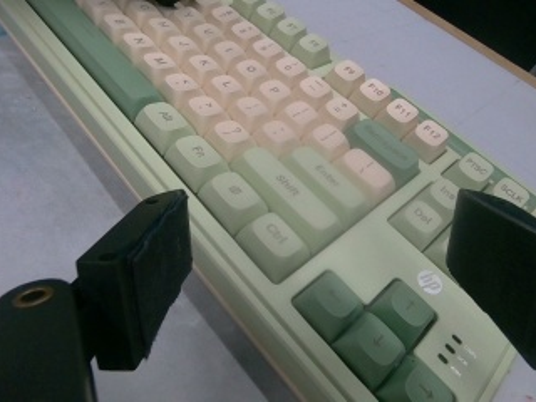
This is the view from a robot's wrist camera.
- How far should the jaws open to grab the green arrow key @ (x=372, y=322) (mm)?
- 17 millimeters
